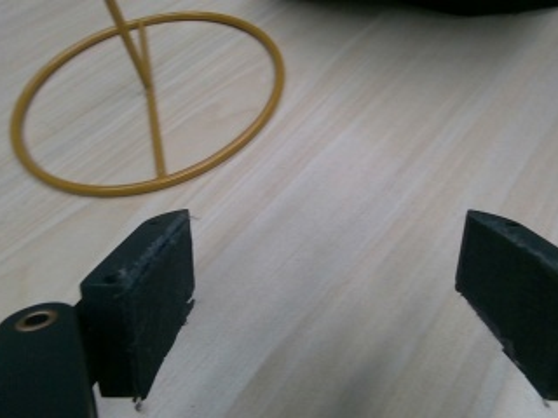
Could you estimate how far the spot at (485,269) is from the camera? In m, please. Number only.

0.085

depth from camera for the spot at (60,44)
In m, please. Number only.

0.267

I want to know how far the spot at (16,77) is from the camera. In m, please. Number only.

0.250

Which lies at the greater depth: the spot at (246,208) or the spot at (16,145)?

spot at (16,145)

